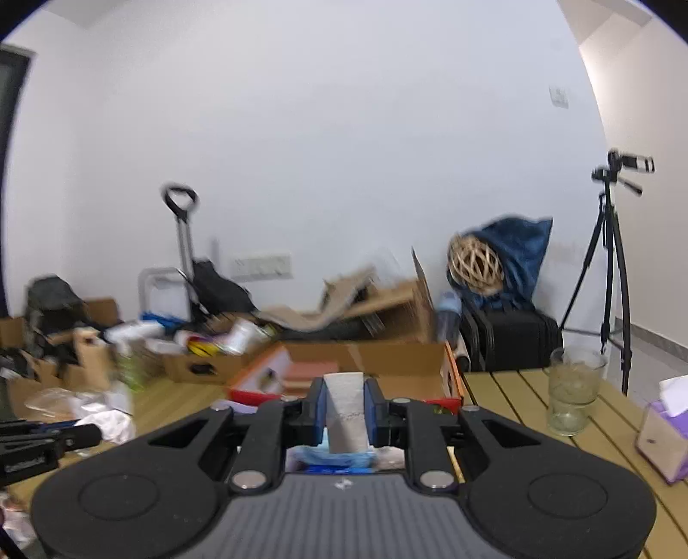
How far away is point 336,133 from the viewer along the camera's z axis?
1.063 meters

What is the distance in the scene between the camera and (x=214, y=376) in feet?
2.042

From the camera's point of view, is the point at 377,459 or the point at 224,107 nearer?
the point at 377,459

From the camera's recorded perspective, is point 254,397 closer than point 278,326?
Yes

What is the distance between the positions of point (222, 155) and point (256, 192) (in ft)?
0.787

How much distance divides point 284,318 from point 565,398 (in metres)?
0.644

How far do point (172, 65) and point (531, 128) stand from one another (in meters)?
1.652

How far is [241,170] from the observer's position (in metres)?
1.136

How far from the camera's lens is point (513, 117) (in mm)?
951

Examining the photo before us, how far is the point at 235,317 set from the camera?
0.922 metres

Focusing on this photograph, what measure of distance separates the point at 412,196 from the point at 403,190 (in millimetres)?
40

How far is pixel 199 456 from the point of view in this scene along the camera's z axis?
2.43 inches

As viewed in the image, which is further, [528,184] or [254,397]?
[528,184]

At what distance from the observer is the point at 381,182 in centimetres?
108.3

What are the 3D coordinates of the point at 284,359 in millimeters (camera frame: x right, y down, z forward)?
(-121, 96, 624)

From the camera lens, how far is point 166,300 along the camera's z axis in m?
1.287

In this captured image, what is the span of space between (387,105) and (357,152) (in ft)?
0.748

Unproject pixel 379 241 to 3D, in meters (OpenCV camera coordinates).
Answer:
(0.120, -0.250, 1.127)

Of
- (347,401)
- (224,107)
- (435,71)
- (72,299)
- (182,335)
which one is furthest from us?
(72,299)

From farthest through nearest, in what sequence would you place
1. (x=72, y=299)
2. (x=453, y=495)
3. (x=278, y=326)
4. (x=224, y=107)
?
(x=72, y=299) → (x=224, y=107) → (x=278, y=326) → (x=453, y=495)

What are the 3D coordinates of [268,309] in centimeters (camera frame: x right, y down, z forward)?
(-20.8, -0.5, 85.7)

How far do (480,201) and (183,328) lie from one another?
1.103m

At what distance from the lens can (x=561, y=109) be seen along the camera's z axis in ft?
2.956
